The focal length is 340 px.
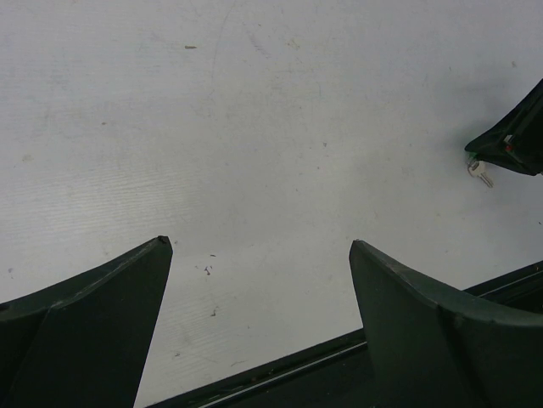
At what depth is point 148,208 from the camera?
320mm

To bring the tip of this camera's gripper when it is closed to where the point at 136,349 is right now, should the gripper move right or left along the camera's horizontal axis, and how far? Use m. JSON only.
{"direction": "left", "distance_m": 0.041}

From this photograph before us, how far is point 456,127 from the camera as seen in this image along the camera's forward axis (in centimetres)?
47.6

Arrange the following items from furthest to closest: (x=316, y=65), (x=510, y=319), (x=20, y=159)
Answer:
(x=316, y=65) → (x=20, y=159) → (x=510, y=319)

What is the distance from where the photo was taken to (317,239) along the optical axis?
0.379 m

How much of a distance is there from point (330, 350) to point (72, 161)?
1.074ft

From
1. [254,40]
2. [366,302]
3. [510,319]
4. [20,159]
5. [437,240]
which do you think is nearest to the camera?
[510,319]

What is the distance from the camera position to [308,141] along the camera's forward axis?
38.9cm

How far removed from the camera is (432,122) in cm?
46.0

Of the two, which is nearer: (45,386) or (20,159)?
(45,386)

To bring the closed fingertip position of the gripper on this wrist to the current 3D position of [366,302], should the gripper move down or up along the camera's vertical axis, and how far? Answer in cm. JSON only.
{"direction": "down", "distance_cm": 1.8}

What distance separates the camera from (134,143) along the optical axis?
32.2cm

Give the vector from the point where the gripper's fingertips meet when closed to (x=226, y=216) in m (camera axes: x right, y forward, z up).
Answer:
(-0.040, 0.196, 0.008)

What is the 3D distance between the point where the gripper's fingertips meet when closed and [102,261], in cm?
21.4

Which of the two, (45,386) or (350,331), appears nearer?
(45,386)

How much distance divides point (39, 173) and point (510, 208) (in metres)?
0.602

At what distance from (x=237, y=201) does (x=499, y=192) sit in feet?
1.315

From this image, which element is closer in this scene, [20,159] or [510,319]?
[510,319]

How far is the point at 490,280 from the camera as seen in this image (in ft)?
1.531

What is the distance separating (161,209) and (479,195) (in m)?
0.436

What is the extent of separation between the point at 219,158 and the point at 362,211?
0.183 metres

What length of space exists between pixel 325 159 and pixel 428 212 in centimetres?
16.5

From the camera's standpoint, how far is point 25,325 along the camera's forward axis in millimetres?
63

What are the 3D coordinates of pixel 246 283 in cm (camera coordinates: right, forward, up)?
(-2.4, 34.5, -7.8)

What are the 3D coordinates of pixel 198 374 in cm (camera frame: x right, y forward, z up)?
(-6.8, 32.0, -16.0)

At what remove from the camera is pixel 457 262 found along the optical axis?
44.9cm

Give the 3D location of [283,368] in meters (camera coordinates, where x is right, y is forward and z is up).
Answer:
(0.015, 0.351, -0.169)
